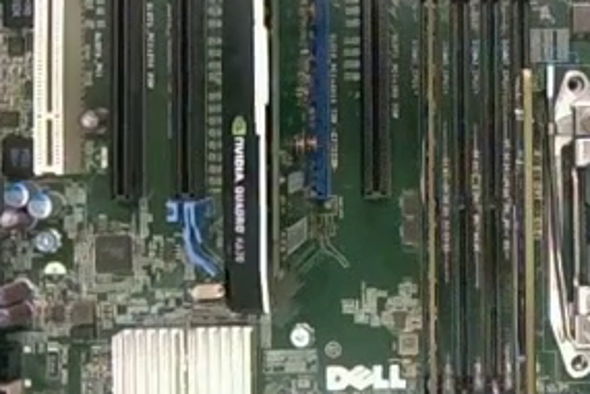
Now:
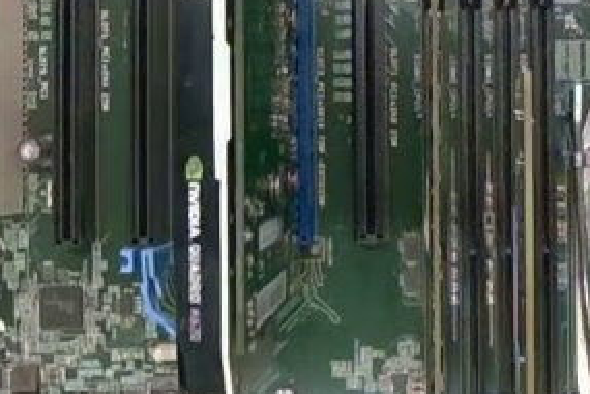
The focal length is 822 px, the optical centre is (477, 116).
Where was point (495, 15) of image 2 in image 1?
[481, 7]
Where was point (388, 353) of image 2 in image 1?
[390, 293]
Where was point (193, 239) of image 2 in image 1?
[238, 182]
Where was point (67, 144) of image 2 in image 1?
[121, 114]
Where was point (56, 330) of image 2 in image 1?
[109, 273]
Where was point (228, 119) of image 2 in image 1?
[266, 88]
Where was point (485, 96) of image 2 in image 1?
[472, 76]
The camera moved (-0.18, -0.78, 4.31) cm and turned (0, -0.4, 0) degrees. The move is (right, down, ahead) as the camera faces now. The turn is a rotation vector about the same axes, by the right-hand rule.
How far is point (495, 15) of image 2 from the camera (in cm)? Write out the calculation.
In image 1: (481, 7)
Lens distortion: small
Corrected for the turn = (481, 7) rotated by (0, 0.4, 0) degrees = (487, 7)
Shift in x = 487 - 495 = -8 px, too small to triangulate
Depth ≈ 23.2 cm
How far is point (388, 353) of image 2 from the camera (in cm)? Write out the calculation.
In image 1: (390, 293)
Lens distortion: small
Corrected for the turn = (390, 293) rotated by (0, 0.4, 0) degrees = (396, 293)
Shift in y = 293 - 353 = -60 px
Pixels from centre = 293 - 116 = 177 px
Depth = (focal length · move down - pixels from centre · move ahead) / shift = (822 · (-0.78) - 177 · 4.31) / (-60) = (-641.16 - 762.87) / (-60) = -1404.03 / (-60) = 23.4 cm
